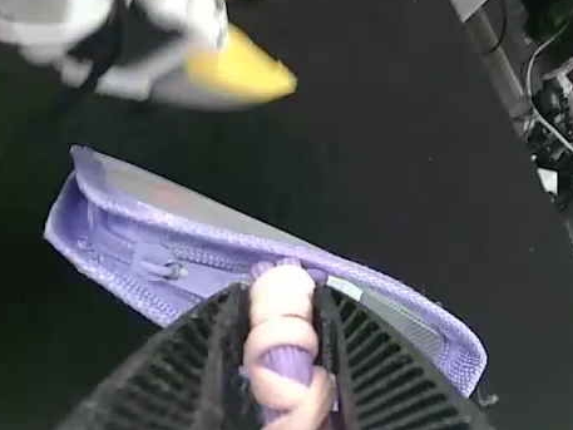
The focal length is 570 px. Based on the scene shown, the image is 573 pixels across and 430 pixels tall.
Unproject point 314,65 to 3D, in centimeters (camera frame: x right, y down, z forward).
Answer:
(2.0, -10.5, 40.1)

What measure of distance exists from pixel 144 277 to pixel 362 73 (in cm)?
29.6

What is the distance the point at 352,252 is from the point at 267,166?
0.086 meters

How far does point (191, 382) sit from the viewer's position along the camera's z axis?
100 millimetres

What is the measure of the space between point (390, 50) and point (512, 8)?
4.245 ft

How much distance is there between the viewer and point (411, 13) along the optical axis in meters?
0.450

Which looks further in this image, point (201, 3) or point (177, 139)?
point (177, 139)

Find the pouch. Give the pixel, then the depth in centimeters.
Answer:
(153,255), 16.9 centimeters

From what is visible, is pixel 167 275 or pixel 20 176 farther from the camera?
pixel 20 176

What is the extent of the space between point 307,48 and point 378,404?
340 millimetres

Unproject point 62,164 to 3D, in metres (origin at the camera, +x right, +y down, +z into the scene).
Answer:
(-0.120, -0.027, 0.316)

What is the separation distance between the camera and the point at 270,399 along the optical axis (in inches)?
4.39

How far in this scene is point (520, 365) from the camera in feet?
1.498

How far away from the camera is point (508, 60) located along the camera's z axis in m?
1.498

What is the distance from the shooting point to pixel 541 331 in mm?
473

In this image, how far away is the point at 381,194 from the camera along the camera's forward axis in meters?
0.414

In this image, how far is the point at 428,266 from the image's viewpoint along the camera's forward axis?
0.426m

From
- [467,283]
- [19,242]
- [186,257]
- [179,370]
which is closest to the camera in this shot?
[179,370]

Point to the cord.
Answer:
(286, 398)
